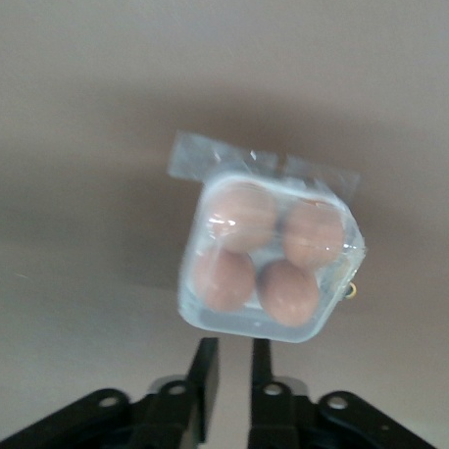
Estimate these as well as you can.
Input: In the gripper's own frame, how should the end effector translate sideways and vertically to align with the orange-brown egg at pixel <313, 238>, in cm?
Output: Move the gripper 4.2 cm to the right and 4.5 cm up.
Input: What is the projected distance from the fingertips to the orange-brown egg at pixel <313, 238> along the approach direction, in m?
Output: 0.064 m in the pointing direction.
